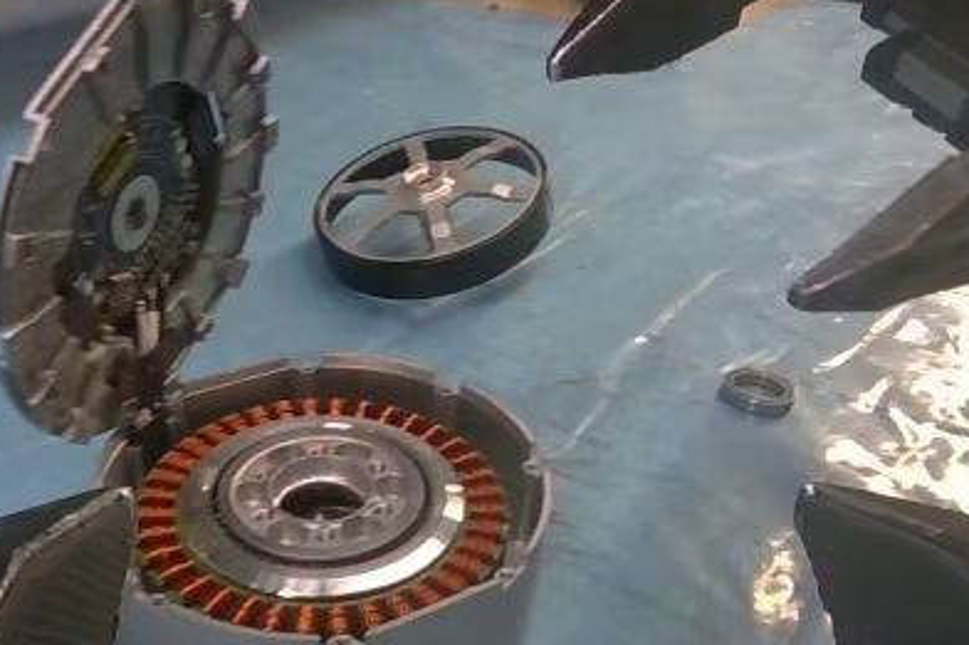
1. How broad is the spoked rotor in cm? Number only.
8.0
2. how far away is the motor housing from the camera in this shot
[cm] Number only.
18.9
